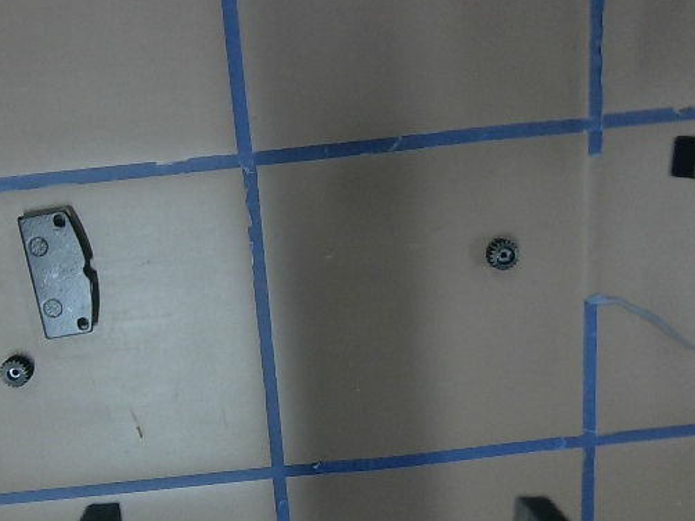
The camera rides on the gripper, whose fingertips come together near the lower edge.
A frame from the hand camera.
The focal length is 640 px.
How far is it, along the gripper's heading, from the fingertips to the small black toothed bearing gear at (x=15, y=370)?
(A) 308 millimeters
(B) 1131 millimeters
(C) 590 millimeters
A
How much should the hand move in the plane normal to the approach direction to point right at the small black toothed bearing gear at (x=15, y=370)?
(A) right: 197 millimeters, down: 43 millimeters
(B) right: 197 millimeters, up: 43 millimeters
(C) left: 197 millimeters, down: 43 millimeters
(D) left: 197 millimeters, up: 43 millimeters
C
